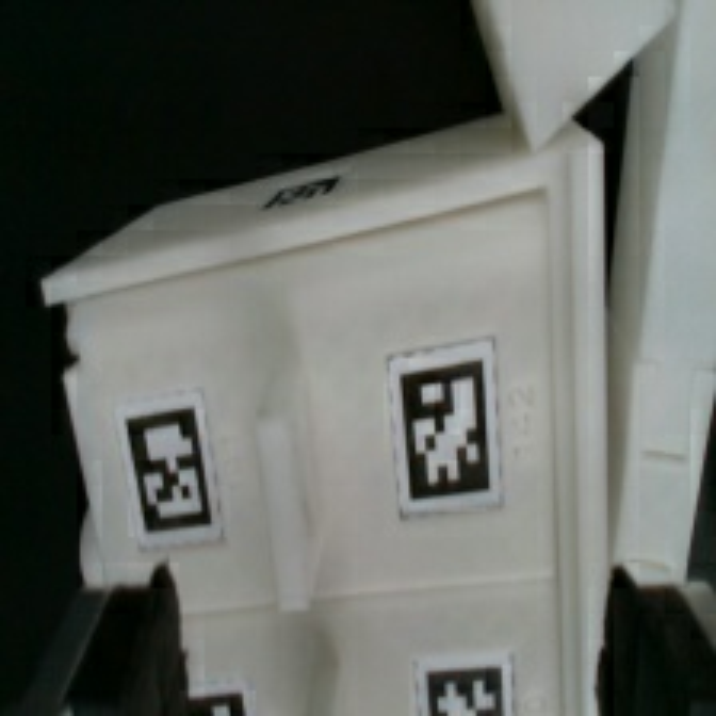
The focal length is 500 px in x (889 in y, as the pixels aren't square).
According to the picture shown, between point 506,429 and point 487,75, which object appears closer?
point 506,429

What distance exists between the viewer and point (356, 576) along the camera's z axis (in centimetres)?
13.5

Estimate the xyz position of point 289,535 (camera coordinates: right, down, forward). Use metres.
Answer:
(-0.017, 0.023, 0.114)

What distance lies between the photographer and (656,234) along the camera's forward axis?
0.134 metres

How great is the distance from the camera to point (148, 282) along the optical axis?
127mm

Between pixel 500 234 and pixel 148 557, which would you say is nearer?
pixel 500 234

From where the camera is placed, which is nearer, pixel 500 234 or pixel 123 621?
pixel 123 621

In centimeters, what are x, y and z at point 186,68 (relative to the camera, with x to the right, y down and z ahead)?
(-6.1, -5.5, 17.5)

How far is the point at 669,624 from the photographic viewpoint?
7.1cm

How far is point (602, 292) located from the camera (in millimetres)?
110

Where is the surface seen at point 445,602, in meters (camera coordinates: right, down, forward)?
(0.022, 0.037, 0.132)

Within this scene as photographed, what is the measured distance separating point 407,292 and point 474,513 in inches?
1.42

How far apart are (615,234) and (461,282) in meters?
0.075

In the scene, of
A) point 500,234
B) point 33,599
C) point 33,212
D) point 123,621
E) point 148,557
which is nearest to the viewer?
point 123,621

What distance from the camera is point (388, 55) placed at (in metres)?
0.164

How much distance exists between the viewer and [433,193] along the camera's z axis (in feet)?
0.366

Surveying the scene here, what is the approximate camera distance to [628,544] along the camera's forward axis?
0.150m

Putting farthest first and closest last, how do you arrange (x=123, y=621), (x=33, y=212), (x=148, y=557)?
(x=33, y=212)
(x=148, y=557)
(x=123, y=621)

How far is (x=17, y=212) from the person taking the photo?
0.196 meters

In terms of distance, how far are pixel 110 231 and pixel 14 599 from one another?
0.396 feet

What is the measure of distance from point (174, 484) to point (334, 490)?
45mm

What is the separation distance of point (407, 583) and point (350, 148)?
3.33 inches

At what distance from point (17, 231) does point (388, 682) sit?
172 mm
